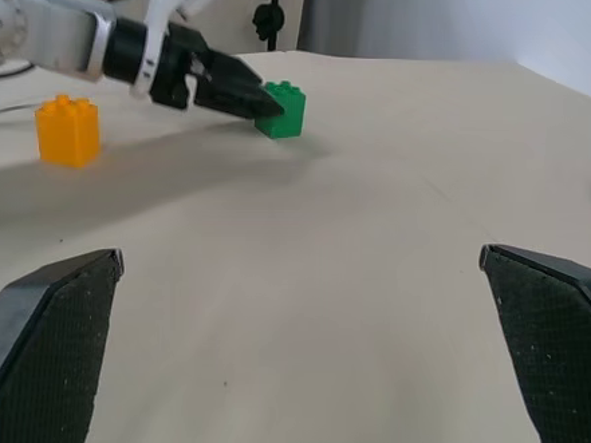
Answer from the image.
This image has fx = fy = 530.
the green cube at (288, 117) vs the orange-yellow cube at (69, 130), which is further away The green cube
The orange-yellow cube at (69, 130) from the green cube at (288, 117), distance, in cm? 17.9 centimetres
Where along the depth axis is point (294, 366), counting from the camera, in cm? 24.0 centimetres
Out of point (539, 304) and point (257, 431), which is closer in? Point (539, 304)
